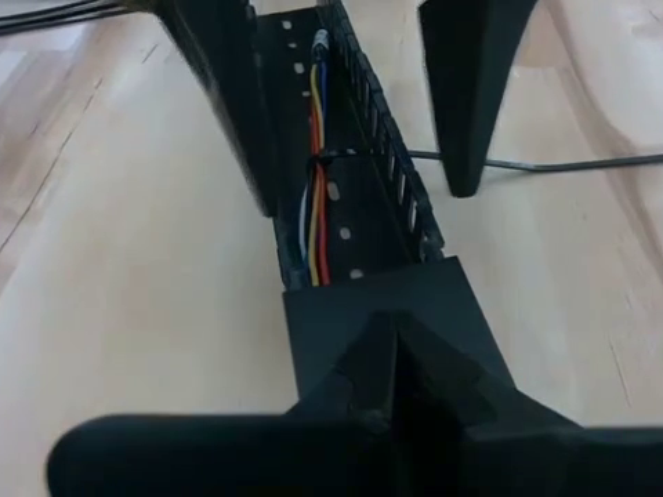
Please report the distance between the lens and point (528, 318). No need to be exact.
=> 150 millimeters
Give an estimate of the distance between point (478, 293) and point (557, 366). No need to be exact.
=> 34 millimeters
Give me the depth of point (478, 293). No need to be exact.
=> 157 millimeters
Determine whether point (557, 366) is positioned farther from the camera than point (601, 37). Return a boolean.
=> false
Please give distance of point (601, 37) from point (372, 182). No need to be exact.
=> 165 millimeters
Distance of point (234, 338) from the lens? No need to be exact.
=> 156 millimeters
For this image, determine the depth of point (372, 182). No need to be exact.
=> 164 millimeters
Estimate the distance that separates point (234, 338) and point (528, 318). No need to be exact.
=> 102 millimeters
